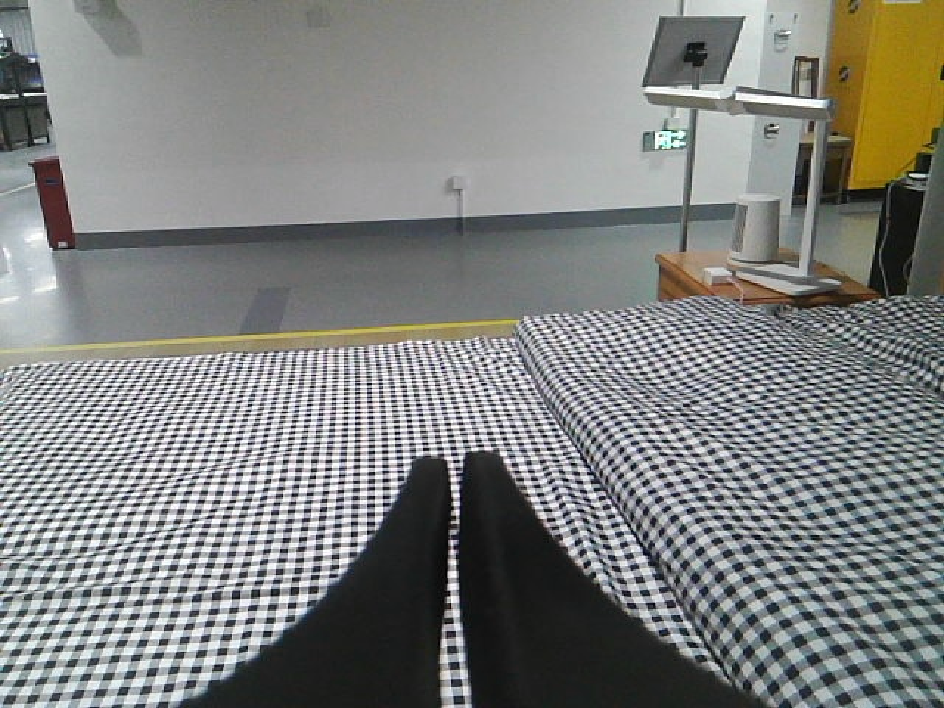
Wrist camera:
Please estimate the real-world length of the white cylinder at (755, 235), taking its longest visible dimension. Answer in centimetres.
18 centimetres
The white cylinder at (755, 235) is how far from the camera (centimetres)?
197 centimetres
